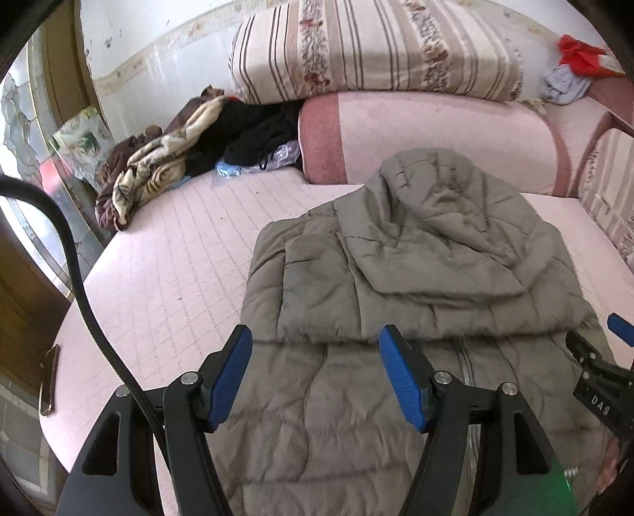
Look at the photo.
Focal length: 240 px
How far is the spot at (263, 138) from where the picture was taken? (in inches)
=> About 22.7 in from the camera.
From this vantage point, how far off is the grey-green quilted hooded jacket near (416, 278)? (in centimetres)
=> About 18.8 cm from the camera.
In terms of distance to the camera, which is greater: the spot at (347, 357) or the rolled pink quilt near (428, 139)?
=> It would be the rolled pink quilt near (428, 139).
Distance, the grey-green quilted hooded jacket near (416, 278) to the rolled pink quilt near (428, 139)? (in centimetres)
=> Straight line: 42.9 cm.
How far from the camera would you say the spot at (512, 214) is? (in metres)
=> Roughly 0.240 m from the viewpoint.
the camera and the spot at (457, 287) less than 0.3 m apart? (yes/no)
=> yes
